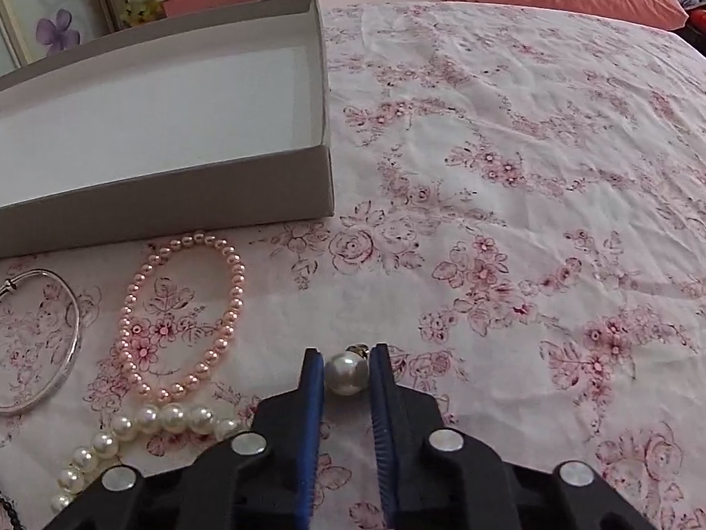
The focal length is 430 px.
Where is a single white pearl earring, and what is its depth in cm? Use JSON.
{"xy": [346, 376], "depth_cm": 12.1}
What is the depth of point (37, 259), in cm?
16.9
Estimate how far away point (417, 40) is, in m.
0.285
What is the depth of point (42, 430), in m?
0.117
